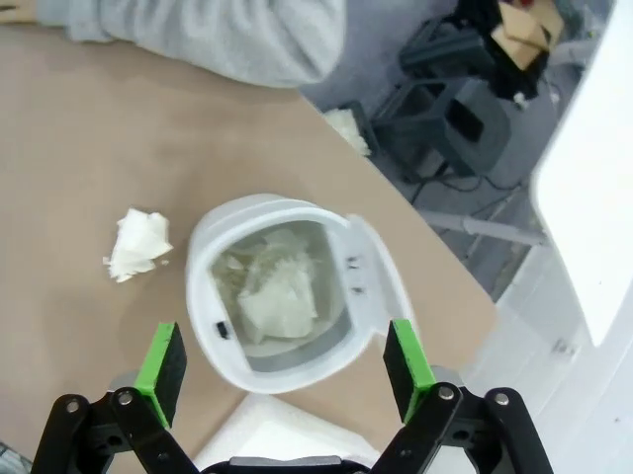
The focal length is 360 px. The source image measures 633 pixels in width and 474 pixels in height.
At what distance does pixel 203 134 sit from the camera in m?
0.324

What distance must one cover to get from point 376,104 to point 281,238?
46.32 inches

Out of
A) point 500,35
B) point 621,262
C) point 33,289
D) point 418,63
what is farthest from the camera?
point 418,63

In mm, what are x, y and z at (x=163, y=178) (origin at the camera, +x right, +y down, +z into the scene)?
(-146, -64, 320)

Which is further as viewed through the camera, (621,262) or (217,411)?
(621,262)

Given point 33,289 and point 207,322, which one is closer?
point 207,322

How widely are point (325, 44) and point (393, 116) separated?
3.343 ft

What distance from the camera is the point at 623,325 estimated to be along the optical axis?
3.377 feet

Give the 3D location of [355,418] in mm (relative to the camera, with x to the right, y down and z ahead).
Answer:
(53, 238, 457)

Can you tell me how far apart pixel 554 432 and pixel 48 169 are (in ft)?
5.181

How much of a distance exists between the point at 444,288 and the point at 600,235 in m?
0.470

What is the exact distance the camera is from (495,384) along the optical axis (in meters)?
1.375

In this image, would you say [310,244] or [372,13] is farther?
[372,13]

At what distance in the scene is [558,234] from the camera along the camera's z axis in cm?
54.0

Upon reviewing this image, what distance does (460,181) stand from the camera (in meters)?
1.508

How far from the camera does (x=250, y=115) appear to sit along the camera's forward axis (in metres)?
0.336

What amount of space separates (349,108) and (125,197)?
1085 millimetres

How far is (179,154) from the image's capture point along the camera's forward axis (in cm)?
32.0

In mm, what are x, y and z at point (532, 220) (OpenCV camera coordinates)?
(1198, -138, 1756)

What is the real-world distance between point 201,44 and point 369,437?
531 mm

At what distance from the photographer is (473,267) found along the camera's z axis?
1659 mm

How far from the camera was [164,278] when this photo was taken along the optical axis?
0.340 m

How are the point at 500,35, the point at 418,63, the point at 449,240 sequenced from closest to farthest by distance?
the point at 500,35 < the point at 418,63 < the point at 449,240
